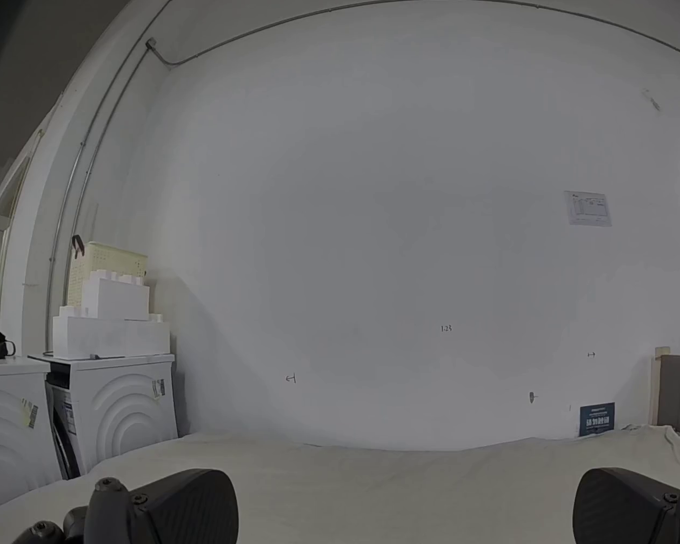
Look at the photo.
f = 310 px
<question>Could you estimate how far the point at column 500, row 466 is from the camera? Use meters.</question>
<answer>0.70</answer>
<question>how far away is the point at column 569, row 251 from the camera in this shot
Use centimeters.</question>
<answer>101</answer>
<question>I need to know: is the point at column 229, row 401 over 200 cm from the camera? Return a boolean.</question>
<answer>False</answer>
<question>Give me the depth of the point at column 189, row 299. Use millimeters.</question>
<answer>1483</answer>
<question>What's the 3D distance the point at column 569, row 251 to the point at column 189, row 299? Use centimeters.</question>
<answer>178</answer>
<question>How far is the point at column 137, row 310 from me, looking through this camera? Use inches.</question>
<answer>47</answer>
